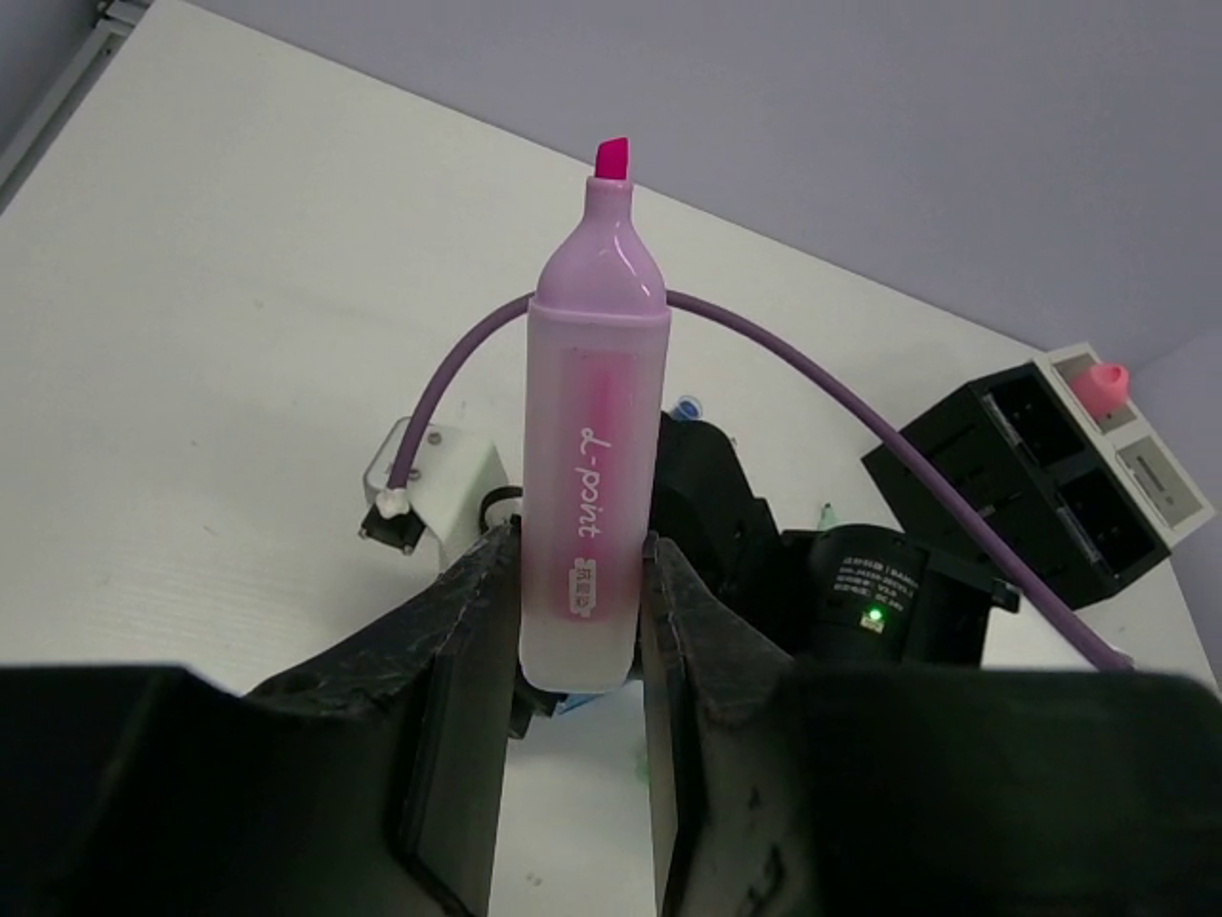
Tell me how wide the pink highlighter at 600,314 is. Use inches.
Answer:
about 0.9 inches
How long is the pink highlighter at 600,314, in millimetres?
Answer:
about 101 millimetres
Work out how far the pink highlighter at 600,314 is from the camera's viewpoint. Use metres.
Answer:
about 0.120 metres
